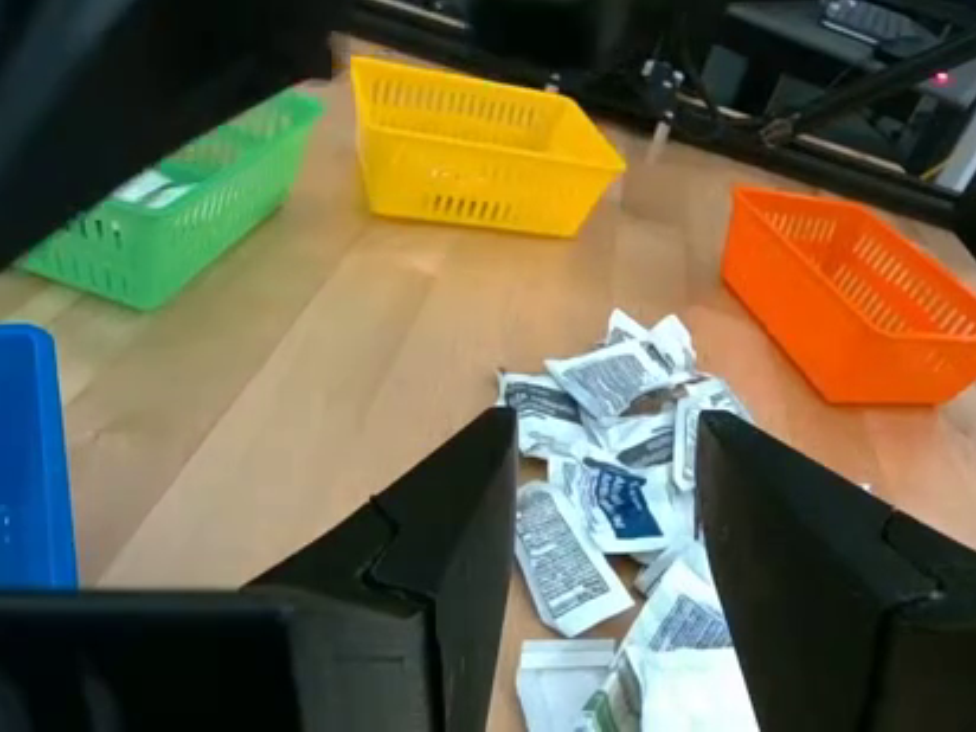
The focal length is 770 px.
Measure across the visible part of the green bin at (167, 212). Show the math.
Physical size ≈ 12.9 cm
Opposite edges: (80, 288), (308, 130)
Size in pixels = √((308 − 80)² + (288 − 130)²) = 277 px
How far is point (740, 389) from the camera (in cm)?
38.9
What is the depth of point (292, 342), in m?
0.319
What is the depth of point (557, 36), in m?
0.161
